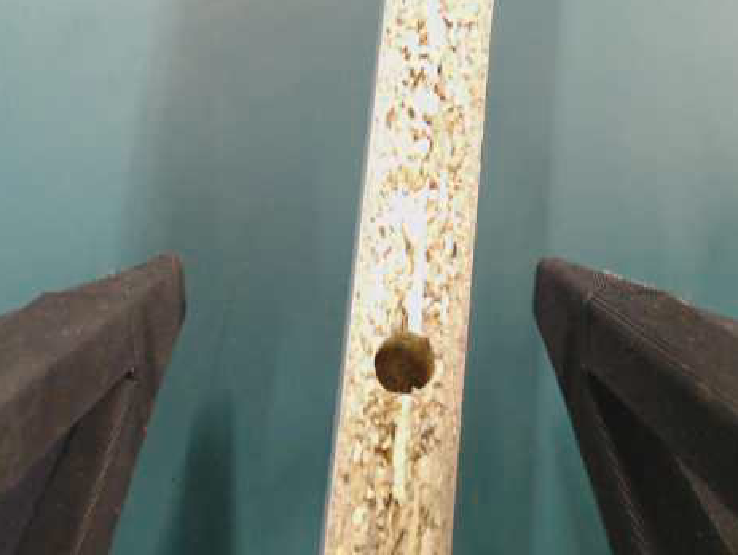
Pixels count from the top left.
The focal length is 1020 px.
Pick the farther one: point x=235, y=413 or point x=329, y=551.
=> point x=235, y=413
Please determine whether point x=670, y=318 is closer to the camera than point x=471, y=552.
=> yes
Is it point x=118, y=305 or point x=706, y=216 that's closer to the camera?
=> point x=118, y=305
From where this photo was taken, how far away is point x=649, y=520?
=> 130 mm
how far apart point x=118, y=305 and point x=670, y=318
=> 70 mm
